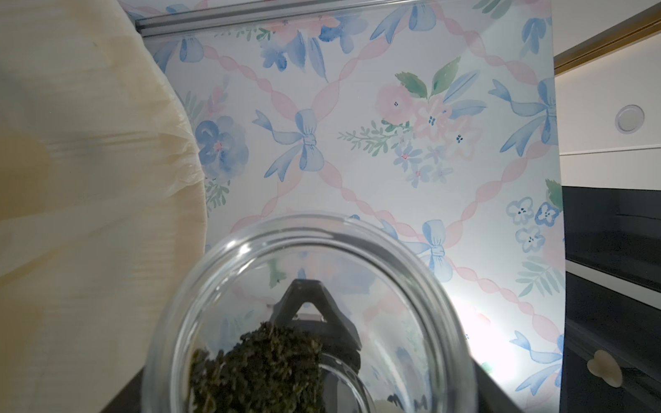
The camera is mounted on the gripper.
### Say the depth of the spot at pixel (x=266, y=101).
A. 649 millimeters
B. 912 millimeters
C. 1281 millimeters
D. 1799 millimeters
A

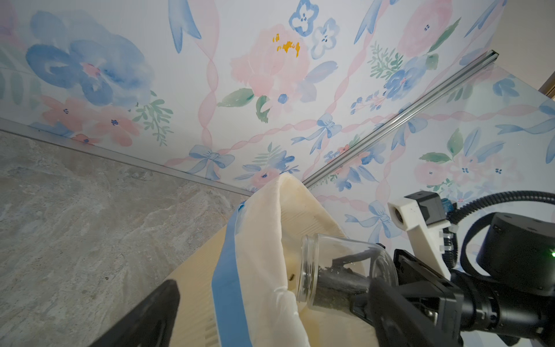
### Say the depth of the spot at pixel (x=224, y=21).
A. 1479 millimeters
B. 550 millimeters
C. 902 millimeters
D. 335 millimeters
D

